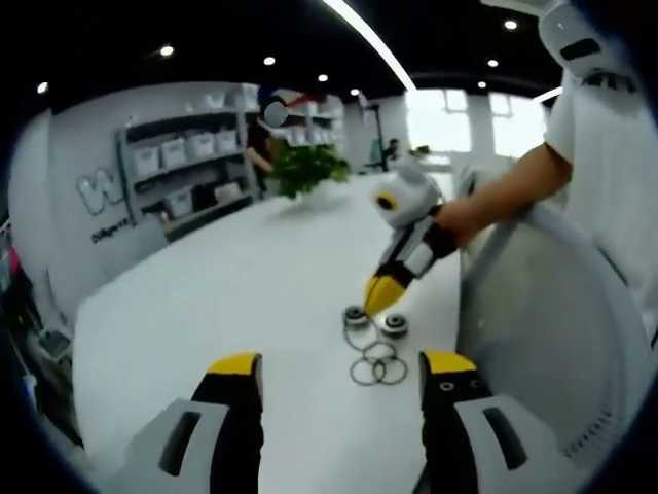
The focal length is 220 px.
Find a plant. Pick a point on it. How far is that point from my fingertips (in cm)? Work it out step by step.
Where the fingertips would meet: pixel (341, 356), depth ≈ 11.6 cm
Plant: pixel (300, 167), depth ≈ 84.1 cm
Forward = object depth - fingertip depth = 84.1 - 11.6 = 72.5 cm
Right of the fingertips ≈ -14.6 cm
Down from the fingertips ≈ -41.1 cm
Distance = √(forward² + right² + down²) = √(72.5² + (-14.6)² + (-41.1)²) = 84.6 cm
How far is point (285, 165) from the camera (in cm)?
85.5
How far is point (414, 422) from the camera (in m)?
0.169
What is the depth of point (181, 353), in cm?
28.0
